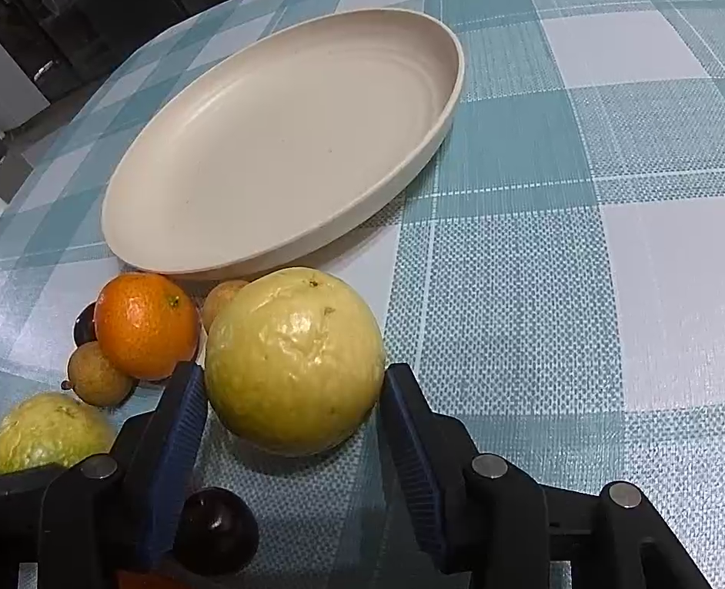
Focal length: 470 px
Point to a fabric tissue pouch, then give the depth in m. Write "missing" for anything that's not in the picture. missing
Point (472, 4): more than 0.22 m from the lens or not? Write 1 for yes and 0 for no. 1
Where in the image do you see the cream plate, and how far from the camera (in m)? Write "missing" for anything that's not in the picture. (286, 152), 0.241 m
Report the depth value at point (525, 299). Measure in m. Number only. 0.153
